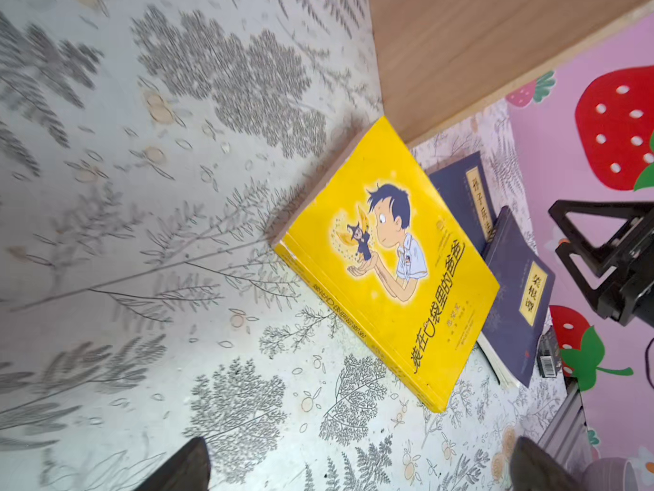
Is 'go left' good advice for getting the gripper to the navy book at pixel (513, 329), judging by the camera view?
no
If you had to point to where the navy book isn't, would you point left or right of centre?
left
